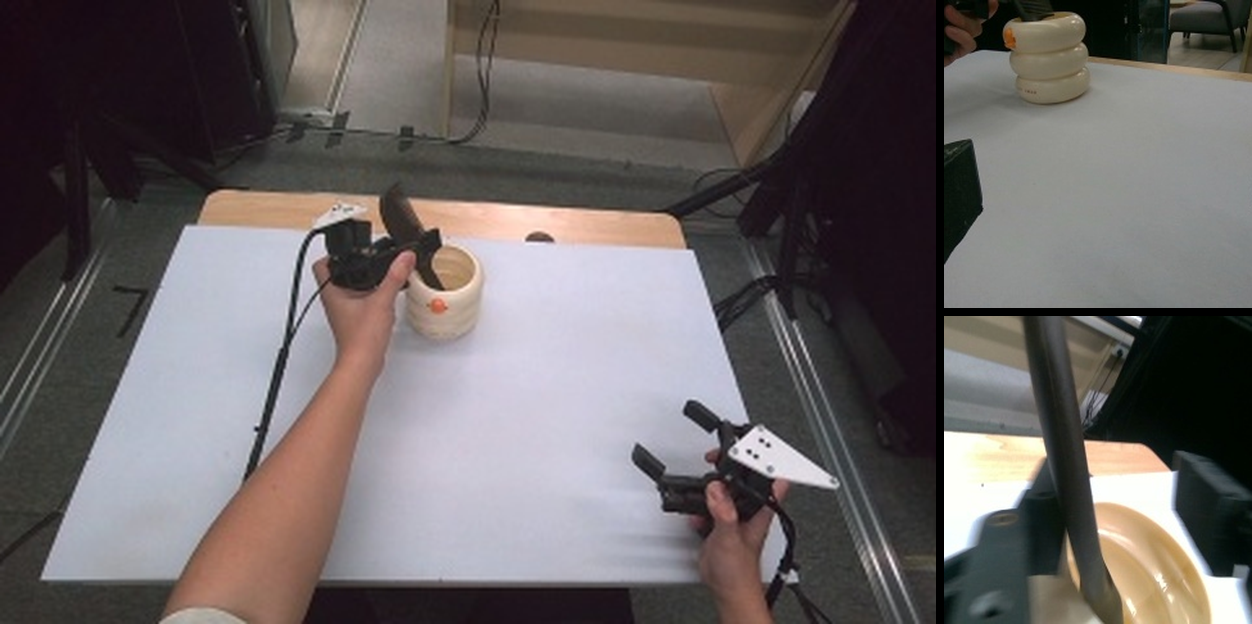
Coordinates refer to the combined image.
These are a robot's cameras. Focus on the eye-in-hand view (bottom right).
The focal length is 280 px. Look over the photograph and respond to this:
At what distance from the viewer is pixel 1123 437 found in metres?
1.485

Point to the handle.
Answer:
(1063, 451)

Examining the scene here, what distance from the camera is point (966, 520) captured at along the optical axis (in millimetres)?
215

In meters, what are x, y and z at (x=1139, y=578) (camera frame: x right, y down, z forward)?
(0.024, 0.064, 0.163)

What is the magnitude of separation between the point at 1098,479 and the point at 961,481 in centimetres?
16.4

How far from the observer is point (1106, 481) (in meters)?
0.369

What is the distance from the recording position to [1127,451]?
0.516 metres

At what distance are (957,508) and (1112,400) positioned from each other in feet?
4.301

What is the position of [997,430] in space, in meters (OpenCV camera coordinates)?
(-0.556, -0.216, 1.530)

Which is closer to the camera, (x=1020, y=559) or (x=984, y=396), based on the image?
(x=1020, y=559)

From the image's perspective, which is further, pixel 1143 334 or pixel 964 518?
pixel 1143 334

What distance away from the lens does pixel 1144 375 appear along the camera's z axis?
1356mm

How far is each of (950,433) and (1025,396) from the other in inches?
70.74

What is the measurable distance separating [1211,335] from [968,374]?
1500mm

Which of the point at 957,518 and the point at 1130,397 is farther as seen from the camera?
the point at 1130,397

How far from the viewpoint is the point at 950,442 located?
29.8 centimetres

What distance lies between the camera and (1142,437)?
55.29 inches

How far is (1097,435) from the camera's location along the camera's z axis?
1.540 metres
